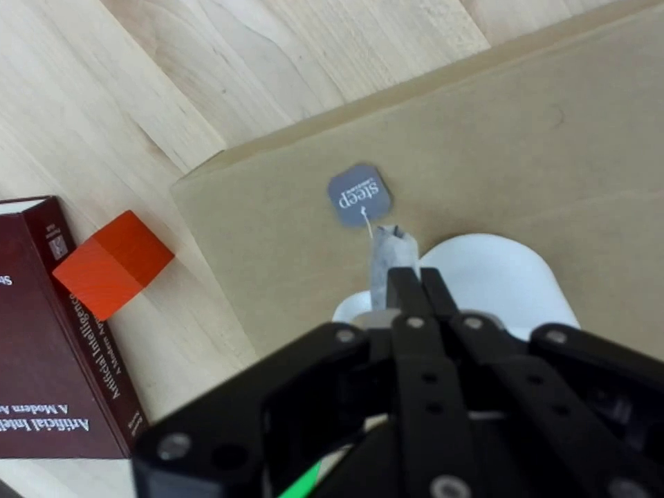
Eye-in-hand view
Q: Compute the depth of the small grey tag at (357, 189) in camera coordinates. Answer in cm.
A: 25.7
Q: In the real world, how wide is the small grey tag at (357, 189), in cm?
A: 2.8
